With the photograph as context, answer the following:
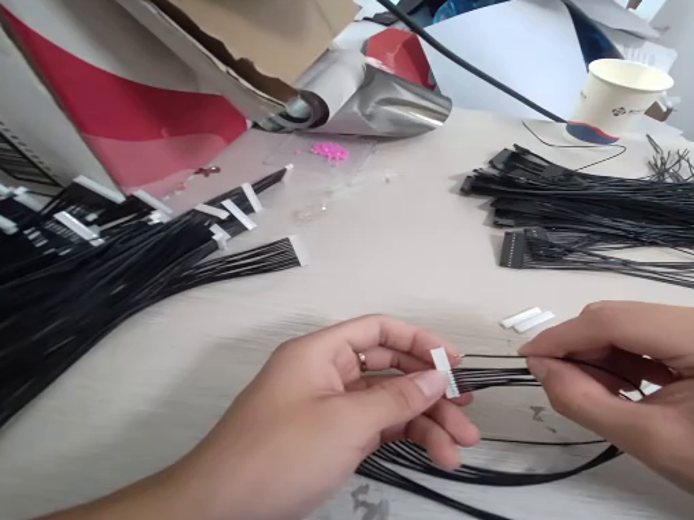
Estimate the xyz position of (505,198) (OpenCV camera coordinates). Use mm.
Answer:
(125, -65, 330)

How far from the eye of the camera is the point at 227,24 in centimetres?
25.9

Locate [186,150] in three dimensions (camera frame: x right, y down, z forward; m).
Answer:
(-0.107, -0.100, 0.326)

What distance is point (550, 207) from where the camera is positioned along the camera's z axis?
318 mm

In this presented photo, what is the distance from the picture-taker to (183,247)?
0.909ft

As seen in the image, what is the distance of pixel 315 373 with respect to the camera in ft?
0.554

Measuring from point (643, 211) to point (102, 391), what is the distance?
379mm

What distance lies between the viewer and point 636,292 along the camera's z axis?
10.54 inches

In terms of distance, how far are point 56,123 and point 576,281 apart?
1.039 feet

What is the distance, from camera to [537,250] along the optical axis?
290 mm

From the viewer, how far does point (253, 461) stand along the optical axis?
0.455 feet

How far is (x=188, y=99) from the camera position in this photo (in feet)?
0.989

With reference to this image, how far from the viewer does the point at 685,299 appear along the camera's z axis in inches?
10.33

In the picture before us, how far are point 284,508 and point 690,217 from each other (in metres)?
0.362

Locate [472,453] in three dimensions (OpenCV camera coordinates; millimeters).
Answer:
(59, 120, 198)

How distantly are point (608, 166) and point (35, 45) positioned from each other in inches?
16.08
